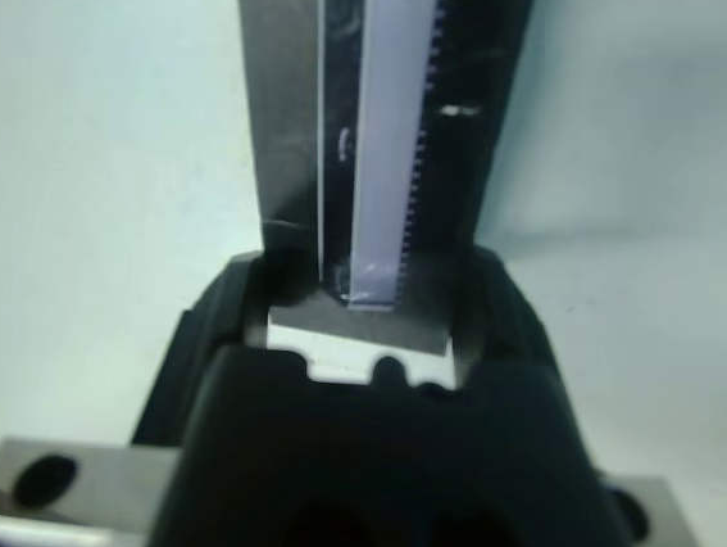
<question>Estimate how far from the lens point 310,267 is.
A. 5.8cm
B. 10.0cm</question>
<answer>B. 10.0cm</answer>
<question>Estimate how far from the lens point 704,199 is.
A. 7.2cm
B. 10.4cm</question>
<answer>B. 10.4cm</answer>
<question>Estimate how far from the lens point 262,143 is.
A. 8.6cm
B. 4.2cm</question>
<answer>A. 8.6cm</answer>
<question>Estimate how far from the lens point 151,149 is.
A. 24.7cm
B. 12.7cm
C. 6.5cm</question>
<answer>B. 12.7cm</answer>
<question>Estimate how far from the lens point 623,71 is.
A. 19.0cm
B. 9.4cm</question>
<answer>B. 9.4cm</answer>
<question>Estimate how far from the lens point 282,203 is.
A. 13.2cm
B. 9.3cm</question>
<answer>B. 9.3cm</answer>
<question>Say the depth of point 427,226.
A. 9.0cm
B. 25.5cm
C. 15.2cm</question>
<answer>A. 9.0cm</answer>
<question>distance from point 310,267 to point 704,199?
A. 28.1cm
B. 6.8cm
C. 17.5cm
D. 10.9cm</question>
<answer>D. 10.9cm</answer>
